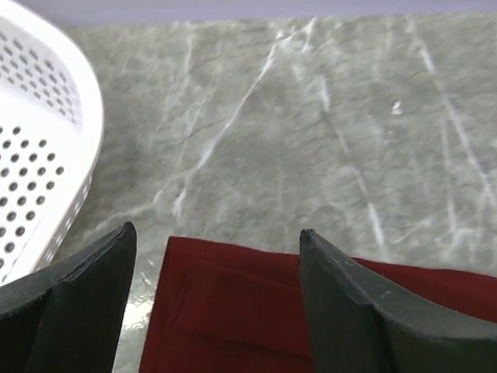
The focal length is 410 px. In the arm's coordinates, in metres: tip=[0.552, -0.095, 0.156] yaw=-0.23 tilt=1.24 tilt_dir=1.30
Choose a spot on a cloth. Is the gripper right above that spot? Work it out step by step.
Cloth: pixel (226, 372)
Where the gripper would land: (204, 283)
Gap right in the image ≈ 0.016 m
Gap up in the image ≈ -0.054 m
Image right, in the arm's axes = (cos(yaw), sin(yaw)) = (cos(-0.23), sin(-0.23)) = (0.974, -0.228)
Image up, in the arm's axes = (-sin(yaw), cos(yaw)) = (0.228, 0.974)
Move = gap right × image right + gap up × image up = 0.016 × (0.974, -0.228) + (-0.054) × (0.228, 0.974) = (0.003, -0.056) m
New position = tip + move = (0.552, -0.095) + (0.003, -0.056) = (0.555, -0.151) m
Distance to move = √(0.003² + (-0.056)²) = 0.056 m
Lined up (within 0.02 m)? 0.056 ≥ 0.02, so no
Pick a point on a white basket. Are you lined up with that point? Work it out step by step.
White basket: pixel (0, 106)
Where the gripper would land: (204, 283)
Gap right in the image ≈ -0.151 m
Gap up in the image ≈ 0.120 m
Image right, in the arm's axes = (cos(yaw), sin(yaw)) = (cos(-0.23), sin(-0.23)) = (0.974, -0.228)
Image up, in the arm's axes = (-sin(yaw), cos(yaw)) = (0.228, 0.974)
Move = gap right × image right + gap up × image up = -0.151 × (0.974, -0.228) + 0.120 × (0.228, 0.974) = (-0.120, 0.151) m
New position = tip + move = (0.552, -0.095) + (-0.120, 0.151) = (0.432, 0.056) m
Distance to move = √((-0.120)² + 0.151²) = 0.193 m
Lined up (within 0.02 m)? 0.193 ≥ 0.02, so no
